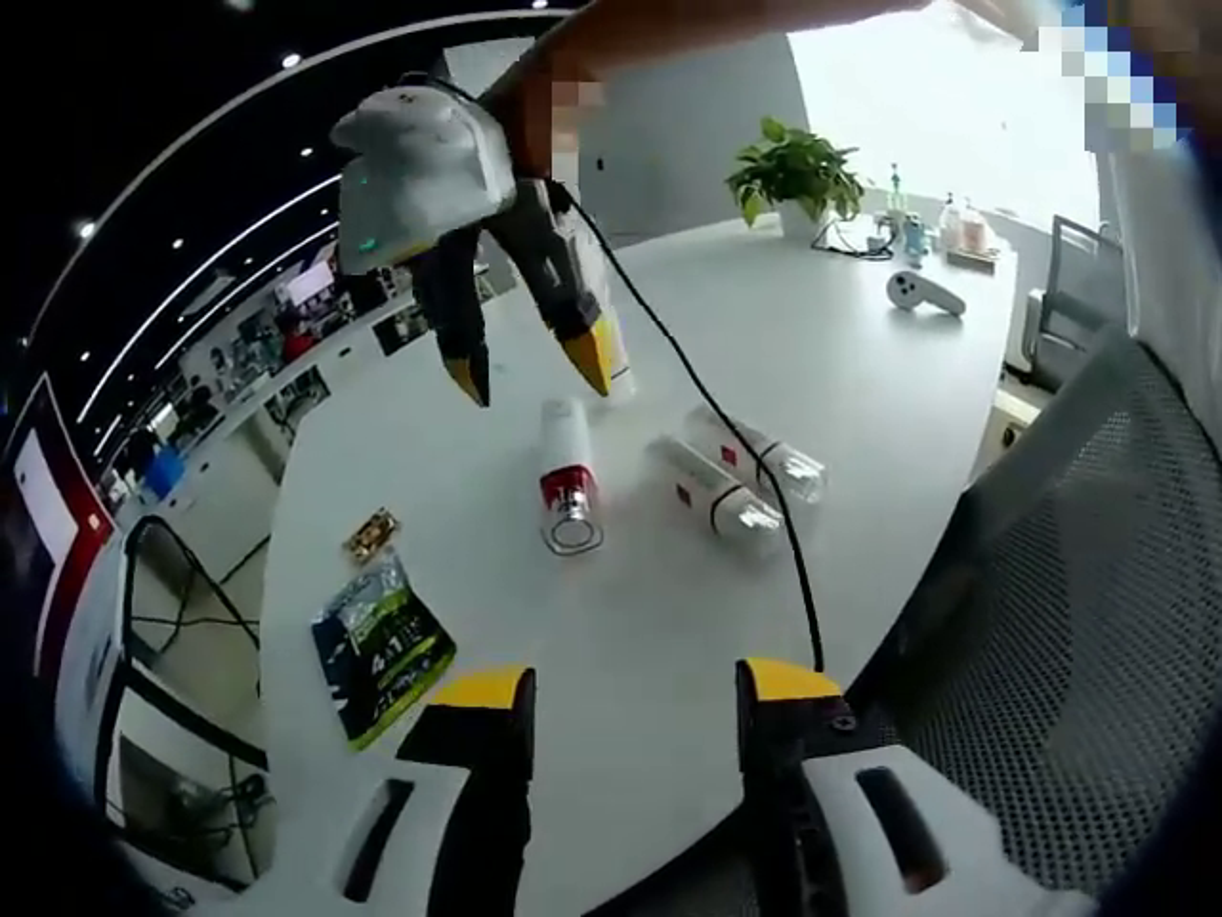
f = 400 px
need width of the small bottle @ (736, 514)
(in cm) Just the number.
3.2
Please tell me the depth of the small bottle @ (736, 514) as seen from the camera. (in cm) Just the number.
24.0
I'm wondering how far the green packet @ (384, 648) is from the small bottle @ (736, 514). (in cm) Just the number.
26.5
